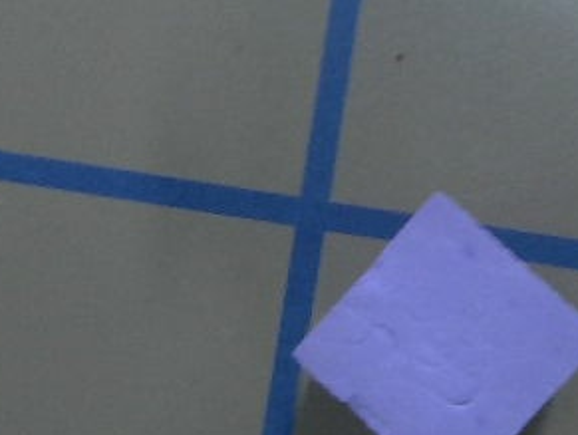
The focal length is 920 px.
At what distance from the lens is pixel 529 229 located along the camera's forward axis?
29.3 cm

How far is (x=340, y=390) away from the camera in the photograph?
23.5 centimetres

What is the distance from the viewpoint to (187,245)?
1.015ft

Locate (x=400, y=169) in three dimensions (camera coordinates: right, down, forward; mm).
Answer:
(37, -16, 302)

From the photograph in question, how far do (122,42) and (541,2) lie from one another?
0.141 meters

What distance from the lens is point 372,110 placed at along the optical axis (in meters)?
0.305

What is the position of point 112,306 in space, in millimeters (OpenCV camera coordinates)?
(-57, 30, 311)

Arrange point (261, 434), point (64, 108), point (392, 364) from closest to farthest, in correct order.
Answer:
point (392, 364) < point (261, 434) < point (64, 108)

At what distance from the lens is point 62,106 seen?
32.3 cm

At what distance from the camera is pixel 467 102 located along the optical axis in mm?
300

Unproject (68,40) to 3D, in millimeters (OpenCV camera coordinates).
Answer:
(-73, -59, 326)

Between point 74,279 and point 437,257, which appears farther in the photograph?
point 74,279

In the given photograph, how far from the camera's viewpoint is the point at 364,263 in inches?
11.81

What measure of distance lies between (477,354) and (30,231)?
16.2cm

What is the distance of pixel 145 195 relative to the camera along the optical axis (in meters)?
0.314

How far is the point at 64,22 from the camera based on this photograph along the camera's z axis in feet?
1.072

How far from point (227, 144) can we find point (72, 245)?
0.200ft

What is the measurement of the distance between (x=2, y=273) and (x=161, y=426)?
0.073 m

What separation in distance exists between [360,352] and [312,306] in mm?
66

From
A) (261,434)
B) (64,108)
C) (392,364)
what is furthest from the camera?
(64,108)

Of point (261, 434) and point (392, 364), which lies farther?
point (261, 434)

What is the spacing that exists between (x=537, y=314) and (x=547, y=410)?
0.069 m
